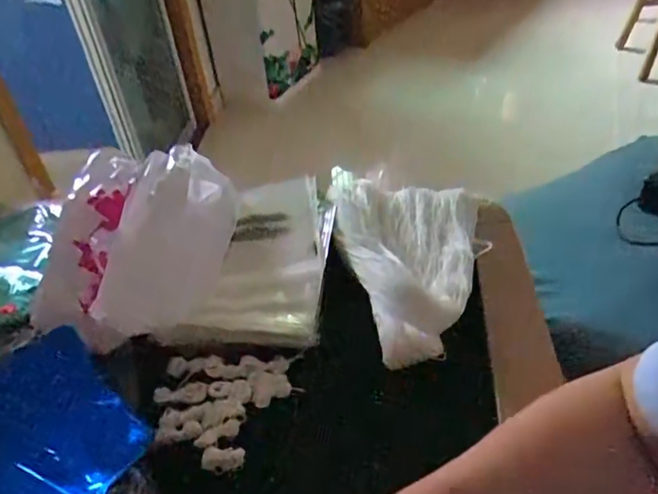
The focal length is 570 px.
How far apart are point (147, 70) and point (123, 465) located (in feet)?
7.255

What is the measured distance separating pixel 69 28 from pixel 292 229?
1.927m

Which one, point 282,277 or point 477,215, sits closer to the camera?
point 282,277

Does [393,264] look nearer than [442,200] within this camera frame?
Yes

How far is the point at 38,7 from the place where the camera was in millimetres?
2068

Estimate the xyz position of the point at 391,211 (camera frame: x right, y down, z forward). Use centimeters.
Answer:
(6.7, -3.8, 61.5)

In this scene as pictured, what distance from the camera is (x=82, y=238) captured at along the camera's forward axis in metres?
0.545

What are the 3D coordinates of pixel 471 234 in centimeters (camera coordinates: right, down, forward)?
(14.5, -1.3, 57.9)

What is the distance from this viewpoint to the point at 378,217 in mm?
601

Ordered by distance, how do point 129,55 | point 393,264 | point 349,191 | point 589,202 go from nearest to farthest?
point 393,264
point 349,191
point 589,202
point 129,55

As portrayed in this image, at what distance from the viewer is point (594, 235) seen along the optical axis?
2.383ft

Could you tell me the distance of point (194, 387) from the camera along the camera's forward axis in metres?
0.476

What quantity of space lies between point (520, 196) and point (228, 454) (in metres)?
0.583

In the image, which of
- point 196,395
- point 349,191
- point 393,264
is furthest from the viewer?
point 349,191

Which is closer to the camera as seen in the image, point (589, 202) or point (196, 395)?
point (196, 395)

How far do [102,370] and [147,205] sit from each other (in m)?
0.148

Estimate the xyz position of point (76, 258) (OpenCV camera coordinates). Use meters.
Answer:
(-0.235, 0.010, 0.531)

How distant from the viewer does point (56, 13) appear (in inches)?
80.97

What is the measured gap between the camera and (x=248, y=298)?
1.694ft

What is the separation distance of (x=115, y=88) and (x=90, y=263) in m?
1.884

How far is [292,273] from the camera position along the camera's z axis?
54.1 cm

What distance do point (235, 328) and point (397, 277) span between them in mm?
147

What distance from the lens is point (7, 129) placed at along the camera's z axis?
1407 mm
